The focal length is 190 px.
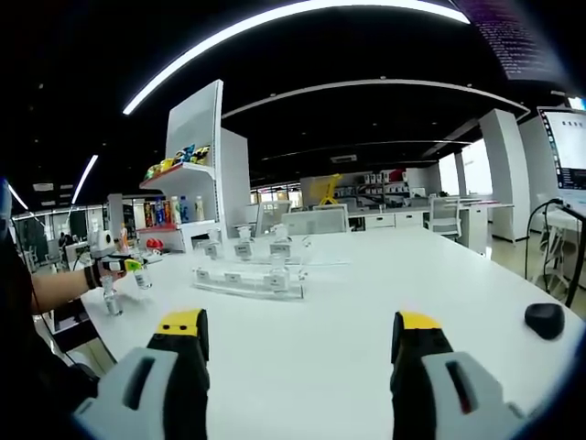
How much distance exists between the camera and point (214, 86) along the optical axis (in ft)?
3.96

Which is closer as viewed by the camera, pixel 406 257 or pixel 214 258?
pixel 214 258

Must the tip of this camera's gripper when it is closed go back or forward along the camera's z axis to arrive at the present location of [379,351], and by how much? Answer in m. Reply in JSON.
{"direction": "forward", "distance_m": 0.071}

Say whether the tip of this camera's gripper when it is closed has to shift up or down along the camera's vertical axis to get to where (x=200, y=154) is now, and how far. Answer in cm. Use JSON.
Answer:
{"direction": "up", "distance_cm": 53.5}

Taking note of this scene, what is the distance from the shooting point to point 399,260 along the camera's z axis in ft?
1.80

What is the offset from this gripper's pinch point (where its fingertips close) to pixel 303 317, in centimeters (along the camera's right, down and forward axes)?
(-0.7, 11.8, 19.0)

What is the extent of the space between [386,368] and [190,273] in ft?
2.18

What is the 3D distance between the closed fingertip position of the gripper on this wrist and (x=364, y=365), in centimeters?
14.9

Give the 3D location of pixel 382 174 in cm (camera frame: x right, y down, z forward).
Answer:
(249.3, -143.1, 544.9)

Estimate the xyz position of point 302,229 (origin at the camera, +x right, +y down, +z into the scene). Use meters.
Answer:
(0.012, 0.058, 1.354)

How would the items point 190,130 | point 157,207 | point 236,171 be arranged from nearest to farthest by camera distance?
1. point 157,207
2. point 190,130
3. point 236,171

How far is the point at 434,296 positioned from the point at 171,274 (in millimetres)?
808

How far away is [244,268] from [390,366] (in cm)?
38.2

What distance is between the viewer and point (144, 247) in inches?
44.73

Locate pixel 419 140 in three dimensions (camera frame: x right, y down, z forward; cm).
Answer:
(341.1, -231.3, 444.3)

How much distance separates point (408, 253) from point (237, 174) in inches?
138.08

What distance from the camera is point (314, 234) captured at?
132.6 cm

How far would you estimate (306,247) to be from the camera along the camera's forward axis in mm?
455

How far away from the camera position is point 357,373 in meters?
0.17

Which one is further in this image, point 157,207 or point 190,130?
point 190,130

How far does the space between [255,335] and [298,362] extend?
0.10 m

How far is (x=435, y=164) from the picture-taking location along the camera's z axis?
518.4 cm

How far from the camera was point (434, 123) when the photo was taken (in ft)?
11.10

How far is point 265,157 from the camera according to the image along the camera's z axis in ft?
18.05

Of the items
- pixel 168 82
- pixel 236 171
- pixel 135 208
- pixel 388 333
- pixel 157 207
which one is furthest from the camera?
pixel 135 208

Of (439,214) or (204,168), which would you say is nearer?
(204,168)

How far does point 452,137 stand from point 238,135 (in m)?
5.69
